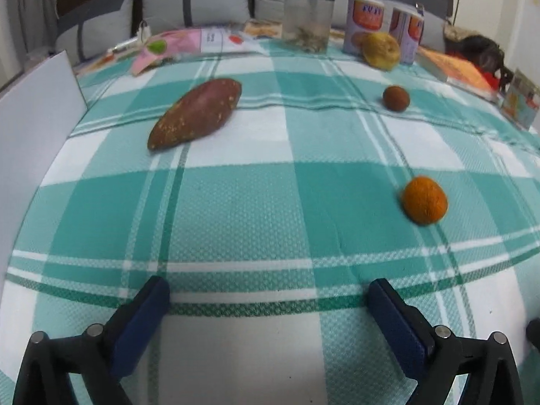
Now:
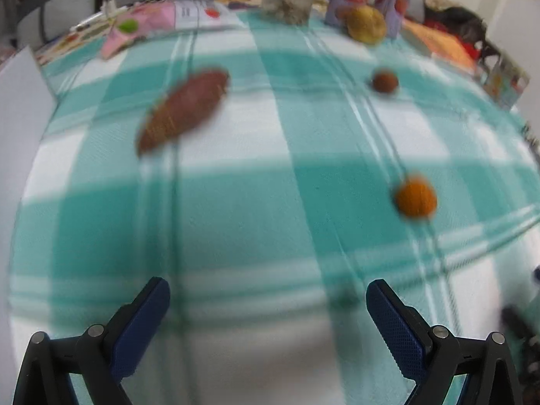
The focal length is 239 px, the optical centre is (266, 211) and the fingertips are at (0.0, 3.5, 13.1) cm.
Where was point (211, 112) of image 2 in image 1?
[222, 120]
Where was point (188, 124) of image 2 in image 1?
[198, 127]
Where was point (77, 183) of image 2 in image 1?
[91, 174]
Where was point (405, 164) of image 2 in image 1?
[415, 172]
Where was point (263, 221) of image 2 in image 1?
[257, 214]
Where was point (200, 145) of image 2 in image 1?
[207, 146]
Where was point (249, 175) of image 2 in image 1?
[250, 173]
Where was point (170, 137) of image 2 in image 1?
[182, 139]
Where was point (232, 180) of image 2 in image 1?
[233, 176]
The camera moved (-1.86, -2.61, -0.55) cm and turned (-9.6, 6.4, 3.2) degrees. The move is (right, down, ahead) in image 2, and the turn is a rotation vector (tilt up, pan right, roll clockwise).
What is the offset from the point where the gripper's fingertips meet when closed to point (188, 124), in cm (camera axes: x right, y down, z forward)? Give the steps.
In image 1: (198, 127)
Lens distortion: small
With the camera's turn undone = (198, 127) rotated by (9.6, -6.4, -3.2) degrees = (155, 79)
Shift in y = 79 - 124 = -45 px
Pixels from centre = 79 - 211 = -132 px
Depth = (focal length * move down - pixels from centre * move ahead) / shift = (239 * (-2.61) - (-132) * (-0.55)) / (-45) = (-623.79 - 72.6) / (-45) = -696.39 / (-45) = 15.5 cm
Right of the camera: about -5.6 cm
Down from the camera: about -6.2 cm
Offset = (right, down, depth) - fingertips = (-5.6, -6.2, 15.5) - (0.0, 3.5, 13.1) = (-5.6, -9.7, 2.4) cm
Would closing now pinch that exact spot? no
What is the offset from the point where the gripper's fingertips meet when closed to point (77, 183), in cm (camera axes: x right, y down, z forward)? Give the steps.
In image 1: (91, 174)
Lens distortion: large, but it mostly cancels out here
With the camera's turn undone = (91, 174) rotated by (9.6, -6.4, -3.2) degrees = (34, 138)
Shift in y = 138 - 183 = -45 px
Pixels from centre = 138 - 211 = -73 px
Depth = (focal length * move down - pixels from centre * move ahead) / shift = (239 * (-2.61) - (-73) * (-0.55)) / (-45) = (-623.79 - 40.15) / (-45) = -663.94 / (-45) = 14.8 cm
Right of the camera: about -15.3 cm
Down from the camera: about -2.3 cm
Offset = (right, down, depth) - fingertips = (-15.3, -2.3, 14.8) - (0.0, 3.5, 13.1) = (-15.3, -5.8, 1.7) cm
Would closing now pinch that exact spot? no
